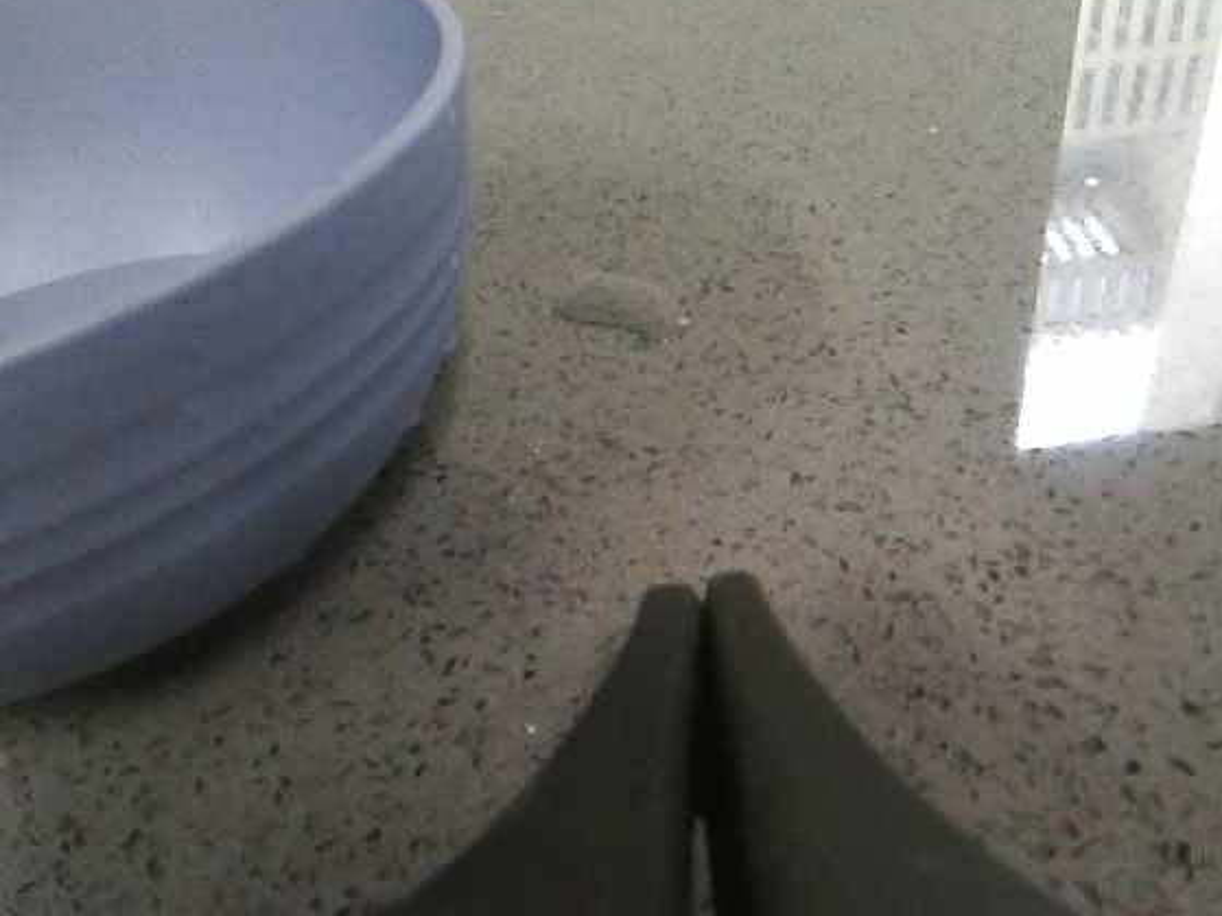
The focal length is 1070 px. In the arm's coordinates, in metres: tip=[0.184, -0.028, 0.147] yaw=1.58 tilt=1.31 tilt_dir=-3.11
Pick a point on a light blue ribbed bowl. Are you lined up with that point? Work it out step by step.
Light blue ribbed bowl: at (200, 280)
Spot straight below the gripper: (736, 816)
Offset right in the picture ≈ -0.045 m
Offset up in the picture ≈ 0.013 m
Picture right, in the arm's axes = (cos(yaw), sin(yaw)) = (cos(1.58), sin(1.58)) = (-0.009, 1.000)
Picture up, in the arm's axes = (-sin(yaw), cos(yaw)) = (-1.000, -0.009)
Move = offset right × picture right + offset up × picture up = -0.045 × (-0.009, 1.000) + 0.013 × (-1.000, -0.009) = (-0.013, -0.045) m
Goal = tip + move = (0.184, -0.028) + (-0.013, -0.045) = (0.171, -0.073) m
Distance to move = √((-0.013)² + (-0.045)²) = 0.047 m
Lined up (within 0.02 m)? 0.047 ≥ 0.02, so no
